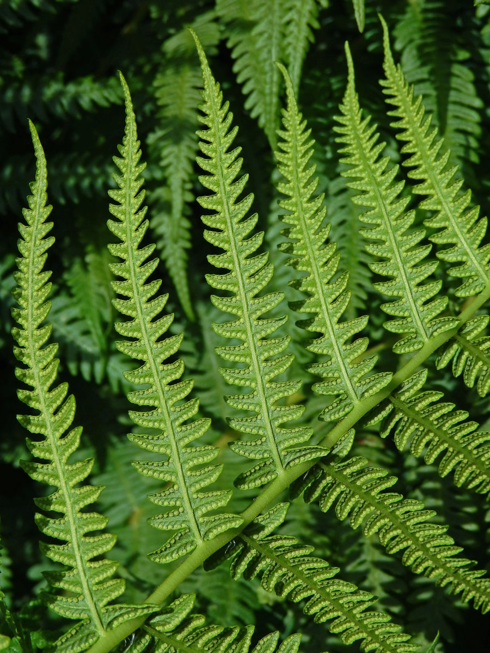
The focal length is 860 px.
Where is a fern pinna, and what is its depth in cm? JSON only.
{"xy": [59, 448], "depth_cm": 20.6}
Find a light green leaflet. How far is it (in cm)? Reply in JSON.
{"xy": [160, 372], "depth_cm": 21.0}
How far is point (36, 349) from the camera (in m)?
0.21
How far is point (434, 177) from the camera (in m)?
0.23
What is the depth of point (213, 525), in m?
0.21
